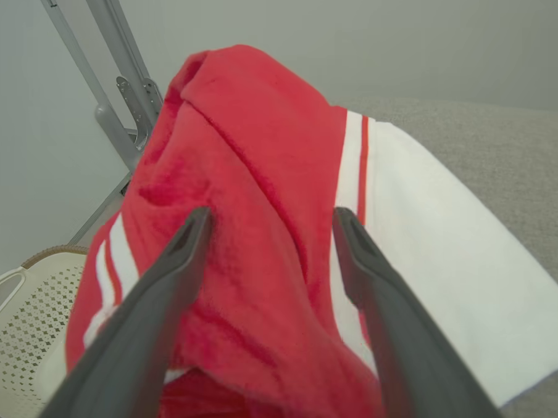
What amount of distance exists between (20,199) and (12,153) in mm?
75

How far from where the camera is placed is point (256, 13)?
1.692ft

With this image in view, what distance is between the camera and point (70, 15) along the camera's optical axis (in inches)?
19.79

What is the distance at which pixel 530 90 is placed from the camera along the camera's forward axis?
493 mm

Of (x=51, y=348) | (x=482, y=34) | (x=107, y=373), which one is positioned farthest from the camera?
(x=51, y=348)

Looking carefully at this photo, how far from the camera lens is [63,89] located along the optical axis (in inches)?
19.95

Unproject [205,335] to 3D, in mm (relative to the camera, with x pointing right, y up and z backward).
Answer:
(-23, -39, -93)

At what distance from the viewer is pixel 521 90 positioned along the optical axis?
1.628 ft

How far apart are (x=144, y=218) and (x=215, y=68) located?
8.3 cm

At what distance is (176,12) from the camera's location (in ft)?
1.800

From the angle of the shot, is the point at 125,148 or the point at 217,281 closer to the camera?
the point at 217,281

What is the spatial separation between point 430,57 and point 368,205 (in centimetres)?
48.9

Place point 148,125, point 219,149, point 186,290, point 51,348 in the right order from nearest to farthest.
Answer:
1. point 186,290
2. point 219,149
3. point 51,348
4. point 148,125

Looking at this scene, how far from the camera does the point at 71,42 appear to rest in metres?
0.507

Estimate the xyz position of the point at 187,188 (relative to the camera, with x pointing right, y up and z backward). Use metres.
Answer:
(-0.035, 0.008, -0.115)

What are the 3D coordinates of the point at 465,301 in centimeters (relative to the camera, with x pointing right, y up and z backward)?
(7.4, -3.6, -12.2)

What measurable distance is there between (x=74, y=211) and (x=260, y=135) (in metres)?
0.595

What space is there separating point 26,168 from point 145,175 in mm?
504

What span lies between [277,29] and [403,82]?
9.69 inches

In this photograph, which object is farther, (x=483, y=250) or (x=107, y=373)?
(x=483, y=250)

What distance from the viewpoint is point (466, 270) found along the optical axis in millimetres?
128

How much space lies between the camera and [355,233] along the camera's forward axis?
92 mm

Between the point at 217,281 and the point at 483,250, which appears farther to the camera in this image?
the point at 483,250
